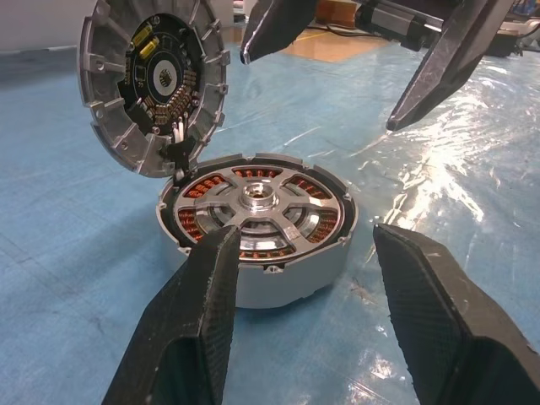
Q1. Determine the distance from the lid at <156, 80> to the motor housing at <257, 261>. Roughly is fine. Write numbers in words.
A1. nine centimetres

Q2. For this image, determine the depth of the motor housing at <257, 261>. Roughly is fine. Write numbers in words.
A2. thirteen centimetres

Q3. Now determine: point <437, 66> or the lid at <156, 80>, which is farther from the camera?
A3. the lid at <156, 80>

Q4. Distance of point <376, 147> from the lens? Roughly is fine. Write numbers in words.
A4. thirty centimetres

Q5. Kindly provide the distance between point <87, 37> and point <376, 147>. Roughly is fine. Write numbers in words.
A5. twenty-five centimetres

